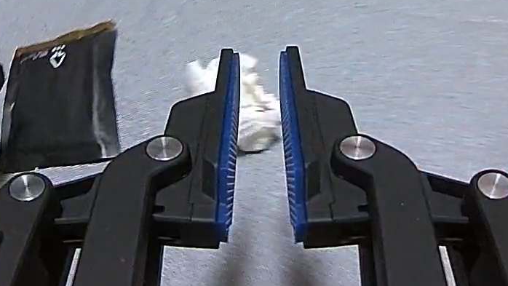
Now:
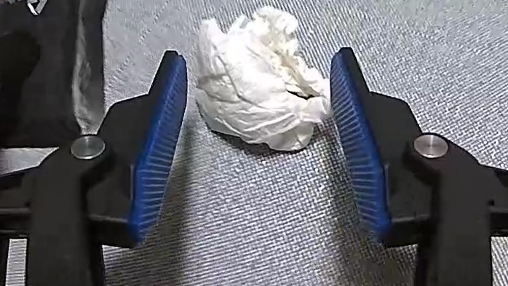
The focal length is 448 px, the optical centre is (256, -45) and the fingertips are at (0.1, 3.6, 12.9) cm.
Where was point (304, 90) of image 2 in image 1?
[262, 106]
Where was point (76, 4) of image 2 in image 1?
[89, 56]
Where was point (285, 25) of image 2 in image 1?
[246, 63]
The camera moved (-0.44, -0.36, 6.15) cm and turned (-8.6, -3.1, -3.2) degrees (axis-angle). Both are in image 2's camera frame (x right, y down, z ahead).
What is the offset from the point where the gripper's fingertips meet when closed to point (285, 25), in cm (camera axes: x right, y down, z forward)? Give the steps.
Match in image 1: (246, 63)
Lens distortion: small
Corrected for the turn = (246, 63) rotated by (8.6, 3.1, 3.2) degrees = (266, -6)
Parallax in y = -6 - 25 = -31 px
Pixels from centre = -6 - (-45) = 39 px
Depth = (focal length * move down - pixels from centre * move ahead) / parallax = (448 * (-0.36) - 39 * 6.15) / (-31) = (-161.28 - 239.85) / (-31) = -401.13 / (-31) = 12.9 cm
Right of the camera = (x - centre x) * depth / focal length = (285 - 256) * 12.9 / 448 = 0.8 cm
Down from the camera = (y - centre y) * depth / focal length = (25 - (-45)) * 12.9 / 448 = 2.0 cm
From the fingertips = (right, down, depth) - fingertips = (0.8, 2.0, 12.9) - (0.1, 3.6, 12.9) = (0.7, -1.6, 0.0) cm
If I closed now, would that point be between the fingertips? maybe
